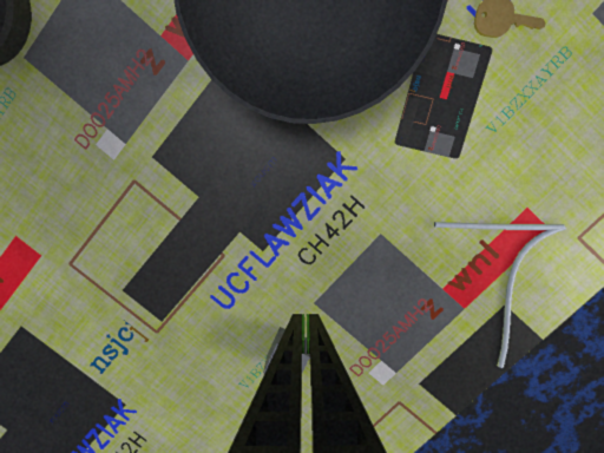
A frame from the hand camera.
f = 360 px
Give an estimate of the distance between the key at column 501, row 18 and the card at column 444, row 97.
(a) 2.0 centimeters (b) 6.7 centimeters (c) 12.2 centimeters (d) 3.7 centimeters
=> b
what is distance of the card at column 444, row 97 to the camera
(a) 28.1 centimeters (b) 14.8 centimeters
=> a
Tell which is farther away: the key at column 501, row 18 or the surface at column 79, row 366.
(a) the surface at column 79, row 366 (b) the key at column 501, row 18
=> a
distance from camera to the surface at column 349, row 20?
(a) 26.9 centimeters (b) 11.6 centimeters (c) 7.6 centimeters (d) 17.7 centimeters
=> a
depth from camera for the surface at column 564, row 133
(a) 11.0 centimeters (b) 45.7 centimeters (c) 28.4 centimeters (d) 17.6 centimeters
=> c
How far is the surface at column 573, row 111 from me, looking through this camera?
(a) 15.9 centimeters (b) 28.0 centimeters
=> b
